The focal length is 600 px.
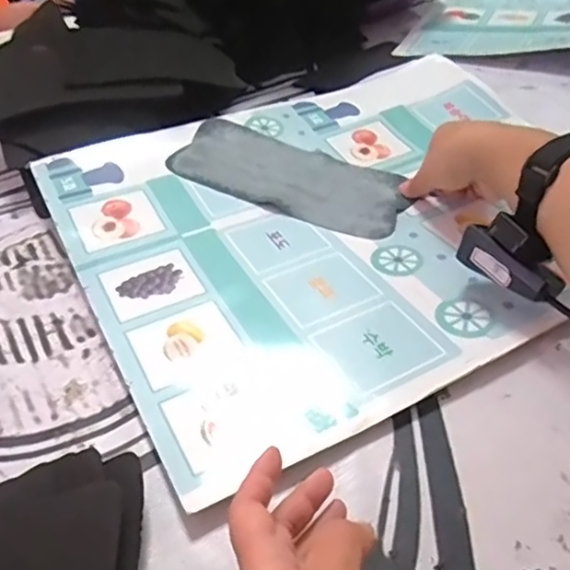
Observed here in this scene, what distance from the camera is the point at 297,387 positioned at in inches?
15.27

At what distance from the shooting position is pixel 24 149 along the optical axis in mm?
587

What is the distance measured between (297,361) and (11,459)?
18.8 cm

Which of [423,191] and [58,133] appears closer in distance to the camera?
[423,191]

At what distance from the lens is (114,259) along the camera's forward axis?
1.619ft

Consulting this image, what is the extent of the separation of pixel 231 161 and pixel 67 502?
1.213 ft

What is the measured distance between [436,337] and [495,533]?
0.137 meters

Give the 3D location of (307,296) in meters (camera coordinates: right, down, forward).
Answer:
(0.017, 0.009, 0.457)

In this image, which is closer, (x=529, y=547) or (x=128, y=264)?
(x=529, y=547)

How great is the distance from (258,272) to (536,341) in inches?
8.29

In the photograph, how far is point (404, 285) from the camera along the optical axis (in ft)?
1.506

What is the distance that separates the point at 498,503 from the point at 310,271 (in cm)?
22.1

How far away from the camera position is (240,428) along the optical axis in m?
0.368

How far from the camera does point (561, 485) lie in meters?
0.338

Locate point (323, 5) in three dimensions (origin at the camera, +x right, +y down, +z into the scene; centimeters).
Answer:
(5.2, -37.4, 81.3)

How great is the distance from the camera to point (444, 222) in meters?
0.528

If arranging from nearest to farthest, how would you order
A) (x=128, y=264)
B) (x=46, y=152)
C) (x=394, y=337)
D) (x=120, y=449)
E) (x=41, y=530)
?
(x=41, y=530) → (x=120, y=449) → (x=394, y=337) → (x=128, y=264) → (x=46, y=152)

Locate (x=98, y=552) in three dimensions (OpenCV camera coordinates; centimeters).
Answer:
(-9.2, 13.2, 29.6)

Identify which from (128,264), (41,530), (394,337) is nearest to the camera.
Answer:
(41,530)

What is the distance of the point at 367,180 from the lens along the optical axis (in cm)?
57.6

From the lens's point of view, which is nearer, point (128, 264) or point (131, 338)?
point (131, 338)

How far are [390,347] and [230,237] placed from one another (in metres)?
0.179

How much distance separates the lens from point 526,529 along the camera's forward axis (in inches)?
12.55
